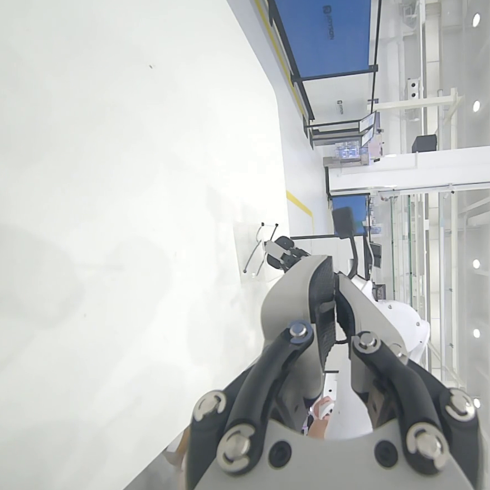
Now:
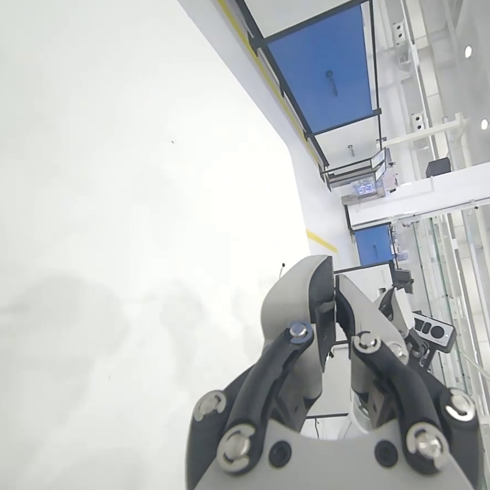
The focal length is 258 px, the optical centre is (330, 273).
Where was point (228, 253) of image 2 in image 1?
[205, 208]
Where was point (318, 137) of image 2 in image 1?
[306, 84]
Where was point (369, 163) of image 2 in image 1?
[357, 125]
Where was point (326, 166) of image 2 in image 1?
[311, 119]
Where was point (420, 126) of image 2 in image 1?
[414, 94]
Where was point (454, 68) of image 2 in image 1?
[459, 35]
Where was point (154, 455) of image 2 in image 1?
[124, 400]
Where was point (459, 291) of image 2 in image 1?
[422, 270]
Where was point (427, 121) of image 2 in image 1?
[423, 90]
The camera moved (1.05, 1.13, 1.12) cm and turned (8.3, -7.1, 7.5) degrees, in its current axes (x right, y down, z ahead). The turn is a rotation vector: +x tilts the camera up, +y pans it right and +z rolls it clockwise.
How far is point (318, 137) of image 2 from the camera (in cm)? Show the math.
Match in image 1: (306, 84)
Lens distortion: small
With the camera's turn undone = (306, 84) rotated by (-8.3, 7.1, -7.5) degrees = (319, 140)
Shift in y = 140 - 137 = 3 px, too small to triangulate
Depth by eye: about 290.7 cm
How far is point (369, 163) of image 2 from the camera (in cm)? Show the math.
Match in image 1: (357, 125)
Lens distortion: small
With the camera's turn undone = (357, 125) rotated by (-8.3, 7.1, -7.5) degrees = (370, 165)
Shift in y = 165 - 163 = 2 px, too small to triangulate
Depth by eye: about 330.4 cm
